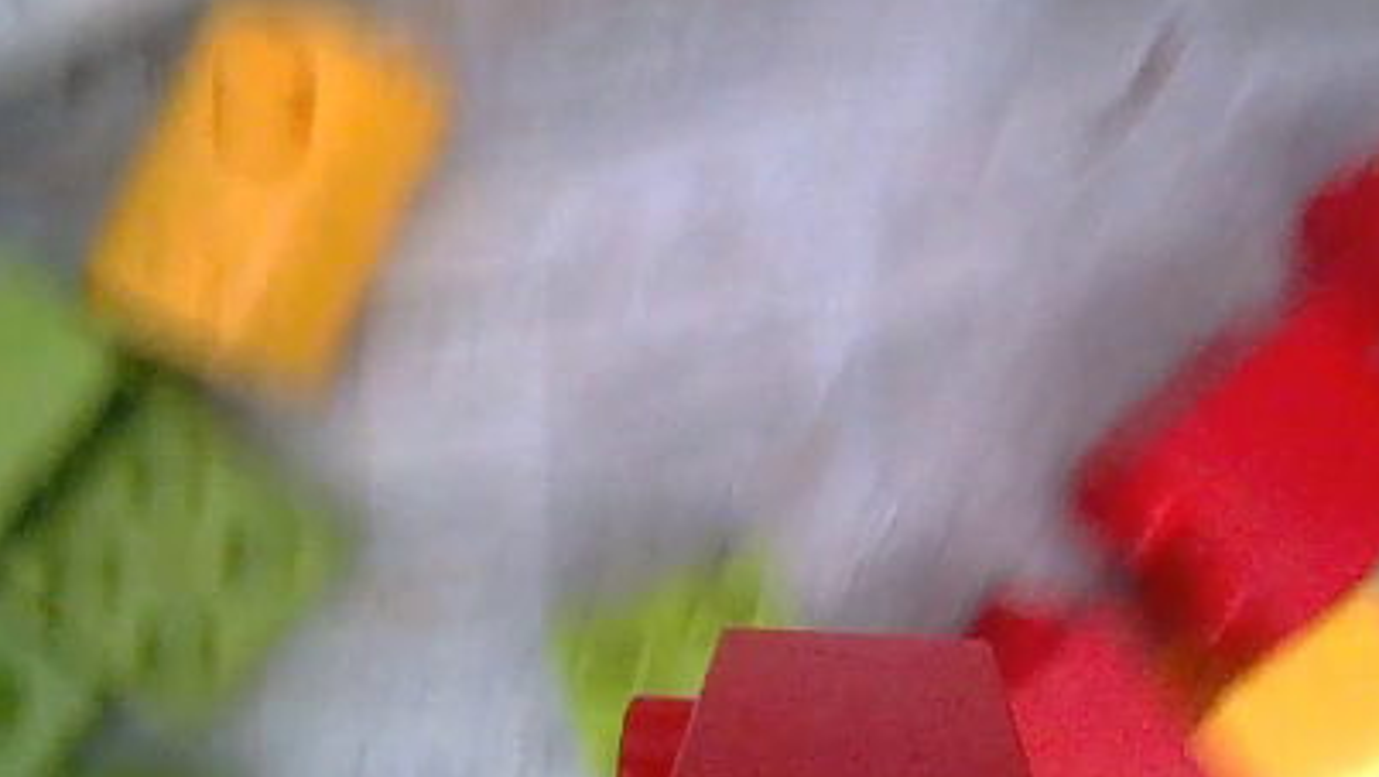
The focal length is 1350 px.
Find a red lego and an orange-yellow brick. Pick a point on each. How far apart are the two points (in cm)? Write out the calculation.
Red lego: pixel (1264, 484), depth ≈ 17.8 cm
Orange-yellow brick: pixel (299, 135), depth ≈ 17.2 cm
Gap across the image ≈ 13.4 cm
Depth gap = 17.8 - 17.2 = 0.6 cm
Distance = √(gap across the image² + depth gap²) = √(13.4² + 0.6²) = 13.4 cm
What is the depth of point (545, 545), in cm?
19.9
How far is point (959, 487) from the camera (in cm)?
20.6
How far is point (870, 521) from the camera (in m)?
0.204
